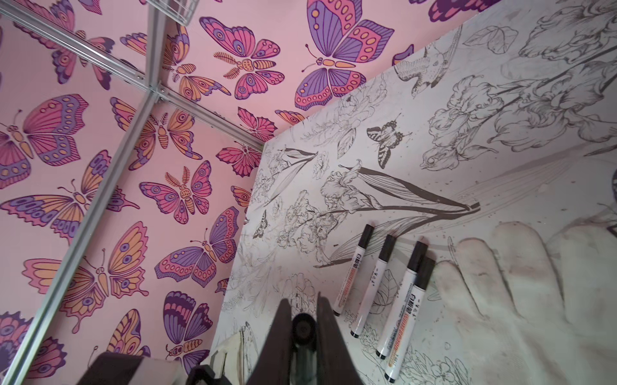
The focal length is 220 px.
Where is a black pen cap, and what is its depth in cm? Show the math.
Pixel: (421, 247)
Edge pixels: (411, 269), (423, 242)
Size in the image = √((423 − 411)² + (269 − 242)²) = 30 px
True size ≈ 3.4 cm
Distance from the camera = focal length × true size / size in the image = 220 × 3.4 / 30 = 24.9 cm
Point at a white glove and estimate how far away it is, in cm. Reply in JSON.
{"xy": [536, 337], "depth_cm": 17.8}
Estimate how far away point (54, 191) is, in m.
0.536
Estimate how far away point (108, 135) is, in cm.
60.6
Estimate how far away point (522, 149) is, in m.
0.226
